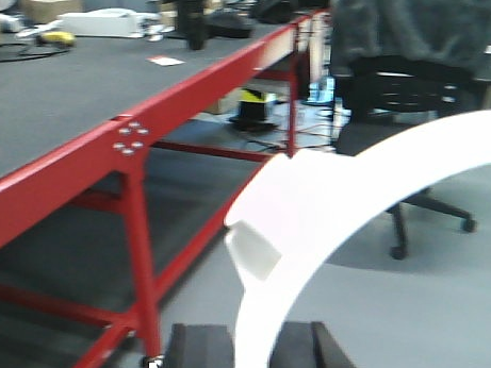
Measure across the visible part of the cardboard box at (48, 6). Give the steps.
Actual size ≈ 24.7 cm
Opposite edges: (22, 12), (81, 0)
Apparent size = √((81 - 22)² + (12 - 0)²) = 60 px
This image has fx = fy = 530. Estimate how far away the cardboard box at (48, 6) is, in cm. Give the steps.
Distance from the camera = focal length · actual size / apparent size = 530 · 24.7 / 60 = 218.2 cm
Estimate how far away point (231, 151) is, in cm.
259.2
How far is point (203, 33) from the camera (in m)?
1.771
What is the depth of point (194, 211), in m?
2.363
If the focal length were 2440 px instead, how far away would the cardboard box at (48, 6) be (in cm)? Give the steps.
Distance from the camera = focal length · actual size / apparent size = 2440 · 24.7 / 60 = 1004.5 cm
